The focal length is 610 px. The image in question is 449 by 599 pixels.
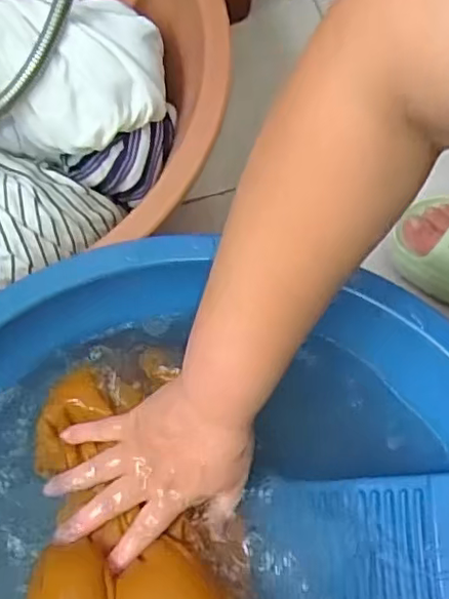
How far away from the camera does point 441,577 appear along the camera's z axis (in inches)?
15.52

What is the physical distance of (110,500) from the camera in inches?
16.05

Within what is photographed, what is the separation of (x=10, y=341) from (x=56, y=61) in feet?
0.739

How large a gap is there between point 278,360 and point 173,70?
0.333 m

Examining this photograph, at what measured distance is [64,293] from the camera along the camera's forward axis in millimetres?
446

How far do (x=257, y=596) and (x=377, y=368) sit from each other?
18.9 centimetres

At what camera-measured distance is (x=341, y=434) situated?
0.471 metres

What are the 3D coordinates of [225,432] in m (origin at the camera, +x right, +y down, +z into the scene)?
(0.000, 0.087, 0.380)

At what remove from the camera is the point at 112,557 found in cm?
38.9

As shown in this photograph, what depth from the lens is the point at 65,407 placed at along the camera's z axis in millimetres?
436

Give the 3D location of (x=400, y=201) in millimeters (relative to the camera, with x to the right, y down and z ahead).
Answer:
(84, -44, 316)

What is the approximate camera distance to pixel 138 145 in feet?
1.805

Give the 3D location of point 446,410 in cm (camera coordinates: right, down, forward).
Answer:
(15.8, 8.4, 44.5)

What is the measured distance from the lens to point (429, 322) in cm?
44.2

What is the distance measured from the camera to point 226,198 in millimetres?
684

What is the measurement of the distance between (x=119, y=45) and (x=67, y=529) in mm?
377
